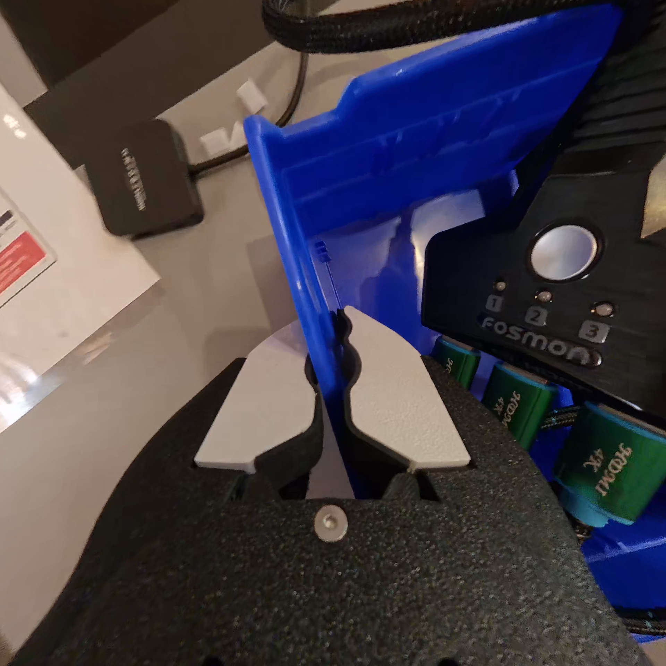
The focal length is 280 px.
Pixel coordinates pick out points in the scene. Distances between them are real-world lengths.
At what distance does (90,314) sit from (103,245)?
0.05 meters

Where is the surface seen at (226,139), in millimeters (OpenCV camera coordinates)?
(-68, -124, 179)

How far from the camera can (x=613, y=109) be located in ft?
0.24

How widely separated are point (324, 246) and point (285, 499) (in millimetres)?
174

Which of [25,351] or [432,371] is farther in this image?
[25,351]

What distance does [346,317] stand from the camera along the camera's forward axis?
0.12 m

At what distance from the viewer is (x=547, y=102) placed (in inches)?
4.50

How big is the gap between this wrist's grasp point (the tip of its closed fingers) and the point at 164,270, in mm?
128

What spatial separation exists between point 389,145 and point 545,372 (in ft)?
0.34

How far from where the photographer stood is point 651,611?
10.2 cm

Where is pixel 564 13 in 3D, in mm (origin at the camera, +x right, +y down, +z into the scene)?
(65, -90, 79)

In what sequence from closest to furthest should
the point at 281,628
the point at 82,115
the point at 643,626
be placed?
the point at 281,628 → the point at 643,626 → the point at 82,115

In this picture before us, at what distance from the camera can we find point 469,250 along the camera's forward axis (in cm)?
10.5

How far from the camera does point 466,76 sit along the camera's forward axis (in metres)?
0.09

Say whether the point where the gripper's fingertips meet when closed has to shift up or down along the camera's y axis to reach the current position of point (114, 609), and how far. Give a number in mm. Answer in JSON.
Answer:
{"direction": "down", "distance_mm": 50}

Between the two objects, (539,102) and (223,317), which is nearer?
(539,102)

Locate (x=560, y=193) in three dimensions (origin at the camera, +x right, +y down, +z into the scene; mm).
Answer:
(67, -41, 82)

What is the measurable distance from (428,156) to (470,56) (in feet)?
0.15

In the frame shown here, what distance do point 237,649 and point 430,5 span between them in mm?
136

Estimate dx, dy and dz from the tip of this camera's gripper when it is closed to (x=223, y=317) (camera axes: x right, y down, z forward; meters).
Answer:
(-0.075, -0.001, 0.051)

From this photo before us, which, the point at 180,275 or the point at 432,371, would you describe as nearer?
the point at 432,371

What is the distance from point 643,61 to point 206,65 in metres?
0.22

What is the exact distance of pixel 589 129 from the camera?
0.252 feet

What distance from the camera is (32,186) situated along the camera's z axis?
0.606ft

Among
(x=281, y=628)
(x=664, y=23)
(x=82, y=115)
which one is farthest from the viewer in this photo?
(x=82, y=115)

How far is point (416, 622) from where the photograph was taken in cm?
3.9

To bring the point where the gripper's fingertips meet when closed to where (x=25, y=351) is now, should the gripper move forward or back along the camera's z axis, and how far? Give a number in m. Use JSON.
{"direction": "forward", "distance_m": 0.053}
